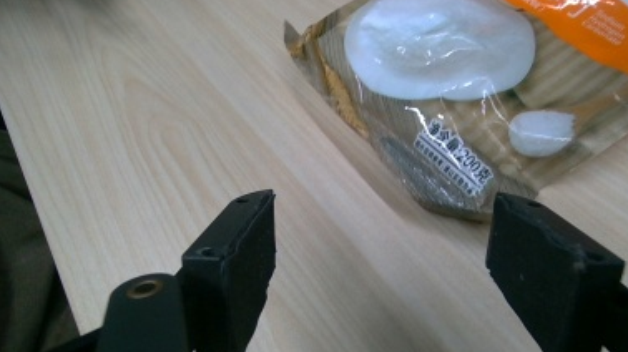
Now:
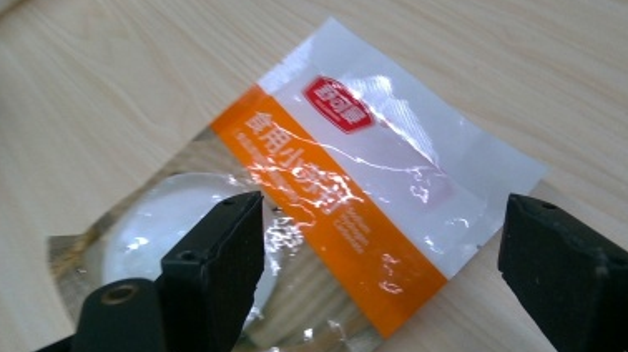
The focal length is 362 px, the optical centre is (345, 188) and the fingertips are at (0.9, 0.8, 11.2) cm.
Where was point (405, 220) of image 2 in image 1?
out of view
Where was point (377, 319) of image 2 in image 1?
out of view
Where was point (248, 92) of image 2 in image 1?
out of view
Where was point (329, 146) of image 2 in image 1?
out of view
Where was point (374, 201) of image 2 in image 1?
[627, 4]
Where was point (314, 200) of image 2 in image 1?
[558, 5]
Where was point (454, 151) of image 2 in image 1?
out of view
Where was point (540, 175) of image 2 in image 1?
out of view
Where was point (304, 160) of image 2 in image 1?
out of view
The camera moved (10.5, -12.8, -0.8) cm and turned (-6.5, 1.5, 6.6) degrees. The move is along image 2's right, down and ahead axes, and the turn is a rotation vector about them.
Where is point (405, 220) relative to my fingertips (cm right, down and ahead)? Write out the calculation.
Same point in image 1: out of view, so can't triangulate
Depth by eye ≈ 16.7 cm
Right of the camera = (x - centre x) × depth / focal length = (405 - 345) × 16.7 / 362 = 2.8 cm
Down from the camera = (y - centre y) × depth / focal length = (220 - 188) × 16.7 / 362 = 1.5 cm
Offset = (right, down, depth) - fingertips = (2.8, 1.5, 16.7) - (0.9, 0.8, 11.2) = (1.9, 0.7, 5.5) cm
Between the fingers? no
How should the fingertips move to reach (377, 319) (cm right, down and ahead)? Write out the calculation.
Same point in image 1: out of view, so can't triangulate
Depth by eye ≈ 15.4 cm
Right of the camera = (x - centre x) × depth / focal length = (377 - 345) × 15.4 / 362 = 1.4 cm
Down from the camera = (y - centre y) × depth / focal length = (319 - 188) × 15.4 / 362 = 5.6 cm
Offset = (right, down, depth) - fingertips = (1.4, 5.6, 15.4) - (0.9, 0.8, 11.2) = (0.5, 4.8, 4.2) cm
Between the fingers? no
